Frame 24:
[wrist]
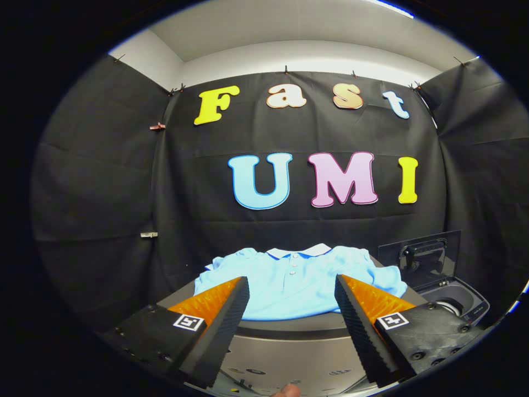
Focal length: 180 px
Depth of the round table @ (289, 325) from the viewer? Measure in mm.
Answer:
162 mm
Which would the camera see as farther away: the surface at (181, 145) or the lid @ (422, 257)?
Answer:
The surface at (181, 145)
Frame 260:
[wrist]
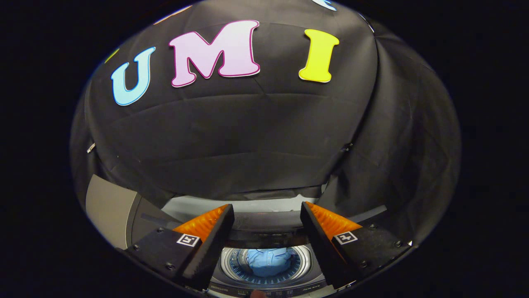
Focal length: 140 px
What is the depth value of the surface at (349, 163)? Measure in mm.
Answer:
738 mm
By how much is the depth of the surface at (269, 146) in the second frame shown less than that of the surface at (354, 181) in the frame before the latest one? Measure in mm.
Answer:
183 mm
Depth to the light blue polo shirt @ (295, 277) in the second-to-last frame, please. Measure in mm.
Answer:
272 mm
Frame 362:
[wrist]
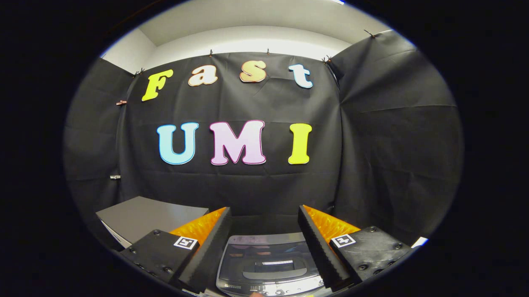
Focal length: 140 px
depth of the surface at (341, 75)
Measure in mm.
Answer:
802 mm
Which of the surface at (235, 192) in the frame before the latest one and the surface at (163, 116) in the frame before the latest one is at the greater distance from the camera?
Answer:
The surface at (235, 192) in the frame before the latest one
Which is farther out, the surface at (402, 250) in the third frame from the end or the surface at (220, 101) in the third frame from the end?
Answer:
The surface at (220, 101) in the third frame from the end
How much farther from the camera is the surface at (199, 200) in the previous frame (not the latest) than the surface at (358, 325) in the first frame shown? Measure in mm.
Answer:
974 mm
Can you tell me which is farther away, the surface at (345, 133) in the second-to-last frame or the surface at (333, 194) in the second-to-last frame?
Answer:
The surface at (333, 194) in the second-to-last frame
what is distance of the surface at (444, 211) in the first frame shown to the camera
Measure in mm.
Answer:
716 mm
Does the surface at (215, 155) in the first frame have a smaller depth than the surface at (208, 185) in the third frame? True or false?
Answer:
False
